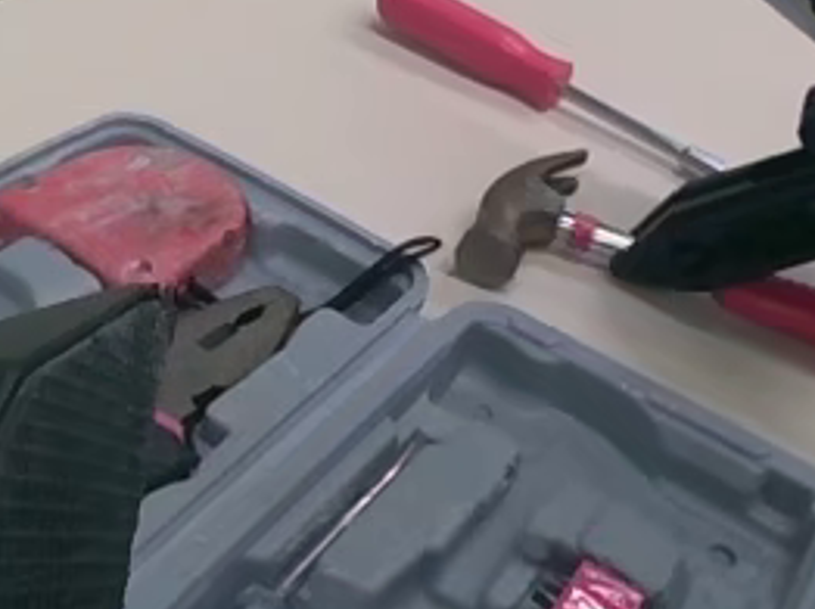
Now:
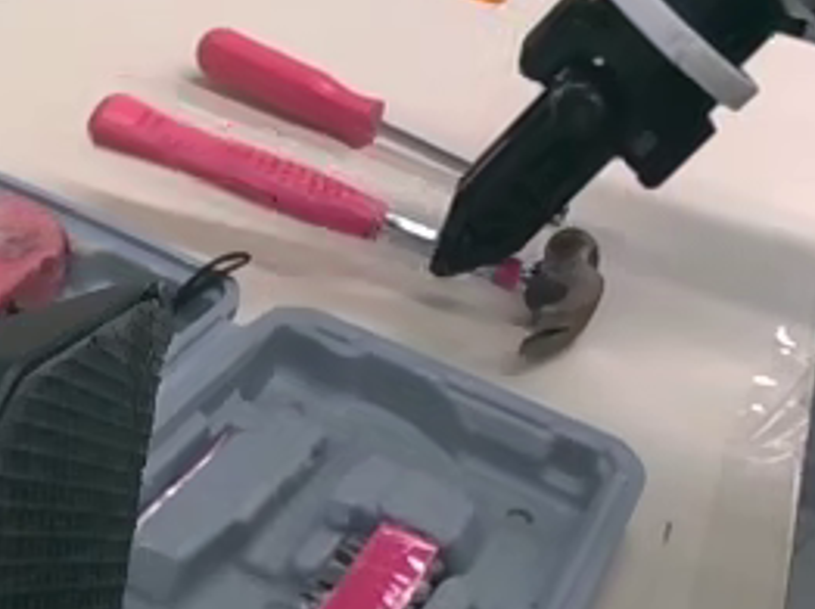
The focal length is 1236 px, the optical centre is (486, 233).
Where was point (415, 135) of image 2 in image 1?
[601, 101]
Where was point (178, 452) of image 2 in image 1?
[366, 462]
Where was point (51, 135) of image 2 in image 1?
[226, 87]
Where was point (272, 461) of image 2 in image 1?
[464, 480]
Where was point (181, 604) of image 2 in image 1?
out of view
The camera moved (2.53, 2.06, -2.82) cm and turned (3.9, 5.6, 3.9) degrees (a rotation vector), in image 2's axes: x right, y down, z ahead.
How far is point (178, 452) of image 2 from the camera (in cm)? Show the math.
In image 1: (366, 462)
Lens distortion: small
With the camera's turn undone = (366, 462) rotated by (-3.9, -5.6, -3.9) degrees = (259, 566)
Shift in y = 566 - 452 = 114 px
Pixels from centre = 566 - 233 = 333 px
Depth = (focal length * move down - pixels from centre * move ahead) / shift = (1236 * 2.06 - 333 * (-2.82)) / 114 = (2546.16 - (-939.06)) / 114 = 3485.22 / 114 = 30.6 cm
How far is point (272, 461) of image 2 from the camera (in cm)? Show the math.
In image 1: (464, 480)
Lens distortion: small
With the camera's turn undone = (464, 480) rotated by (-3.9, -5.6, -3.9) degrees = (361, 576)
Shift in y = 576 - 461 = 115 px
Pixels from centre = 576 - 233 = 343 px
Depth = (focal length * move down - pixels from centre * move ahead) / shift = (1236 * 2.06 - 343 * (-2.82)) / 115 = (2546.16 - (-967.26)) / 115 = 3513.42 / 115 = 30.6 cm
